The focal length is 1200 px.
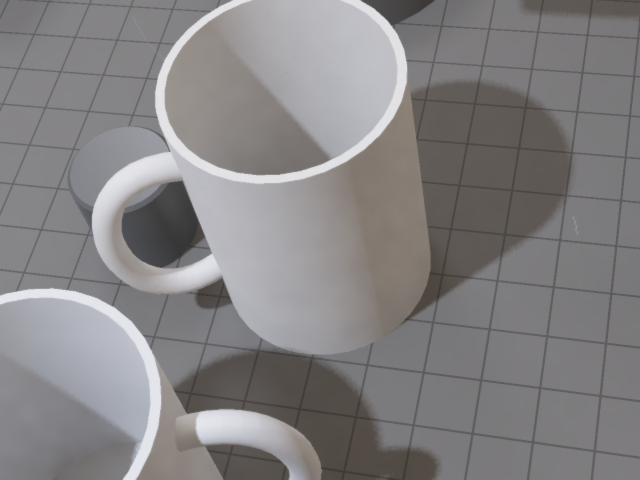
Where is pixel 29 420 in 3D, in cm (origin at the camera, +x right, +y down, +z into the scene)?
(-9.9, 6.1, 40.7)

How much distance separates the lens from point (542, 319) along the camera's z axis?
1.478ft

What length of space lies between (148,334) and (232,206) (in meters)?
0.111

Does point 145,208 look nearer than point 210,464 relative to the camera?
No

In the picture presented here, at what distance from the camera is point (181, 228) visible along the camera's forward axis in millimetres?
480

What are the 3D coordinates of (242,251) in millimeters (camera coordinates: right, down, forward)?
(-26, 4, 404)

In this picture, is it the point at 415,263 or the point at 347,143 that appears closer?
the point at 415,263

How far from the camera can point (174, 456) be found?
0.341 meters

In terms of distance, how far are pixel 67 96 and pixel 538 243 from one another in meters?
0.226

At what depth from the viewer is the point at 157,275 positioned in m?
0.439

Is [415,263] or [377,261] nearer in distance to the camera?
[377,261]

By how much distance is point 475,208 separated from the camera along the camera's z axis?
18.97 inches

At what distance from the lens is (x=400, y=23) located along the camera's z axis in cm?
54.2

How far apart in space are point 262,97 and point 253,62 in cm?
1.9

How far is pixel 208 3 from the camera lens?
22.32 inches

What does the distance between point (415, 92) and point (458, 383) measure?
0.463ft

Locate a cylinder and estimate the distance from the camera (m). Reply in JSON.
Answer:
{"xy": [149, 214], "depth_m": 0.459}

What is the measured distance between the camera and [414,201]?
0.417 meters
